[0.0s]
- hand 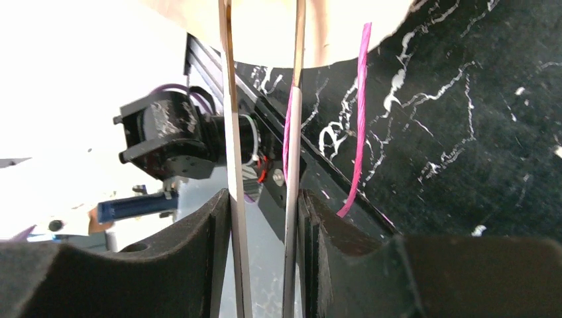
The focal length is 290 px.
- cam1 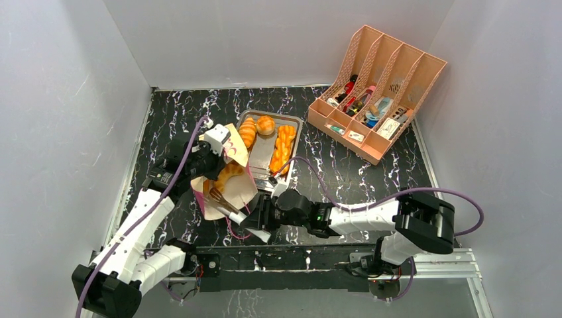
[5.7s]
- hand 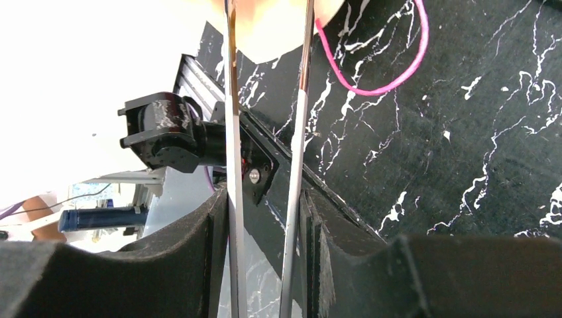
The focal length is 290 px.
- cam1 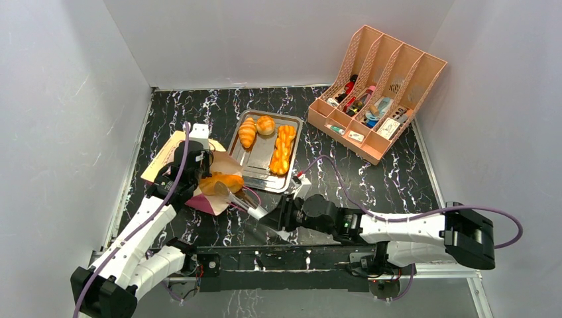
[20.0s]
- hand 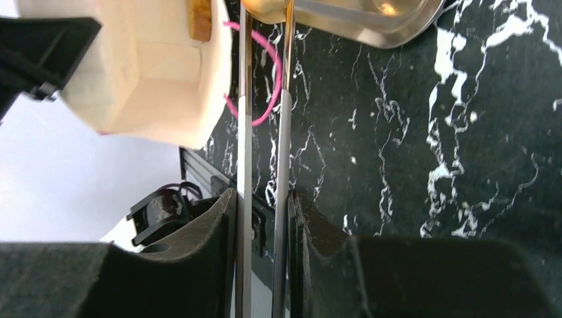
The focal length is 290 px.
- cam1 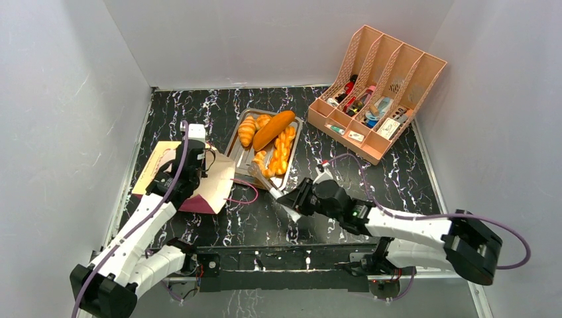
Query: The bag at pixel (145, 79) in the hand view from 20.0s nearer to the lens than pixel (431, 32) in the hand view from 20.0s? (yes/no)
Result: No
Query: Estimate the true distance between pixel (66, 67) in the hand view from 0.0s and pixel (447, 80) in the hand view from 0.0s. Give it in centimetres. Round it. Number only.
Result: 58
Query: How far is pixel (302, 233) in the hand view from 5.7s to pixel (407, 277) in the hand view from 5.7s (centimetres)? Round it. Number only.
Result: 9
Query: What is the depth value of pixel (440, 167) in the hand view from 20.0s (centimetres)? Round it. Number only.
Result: 18
